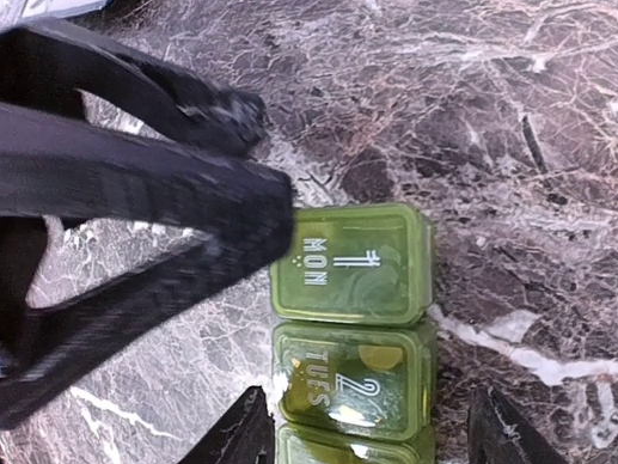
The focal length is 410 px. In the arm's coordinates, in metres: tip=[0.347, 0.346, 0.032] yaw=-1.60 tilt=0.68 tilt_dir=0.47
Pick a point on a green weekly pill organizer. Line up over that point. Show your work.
Green weekly pill organizer: pixel (355, 267)
Going straight down, the gripper lands at: (371, 407)
Offset right in the image ≈ -0.001 m
Offset up in the image ≈ 0.036 m
Image right, in the arm's axes = (cos(yaw), sin(yaw)) = (cos(-1.60), sin(-1.60)) = (-0.029, -1.000)
Image up, in the arm's axes = (-sin(yaw), cos(yaw)) = (1.000, -0.029)
Move = offset right * image right + offset up * image up = -0.001 * (-0.029, -1.000) + 0.036 * (1.000, -0.029) = (0.036, 0.000) m
Target = tip + move = (0.347, 0.346) + (0.036, 0.000) = (0.383, 0.346) m
Length of the move = sqrt(0.036^2 + 0.000^2) = 0.036 m
Lined up already (within 0.02 m)? 0.036 >= 0.02, so no
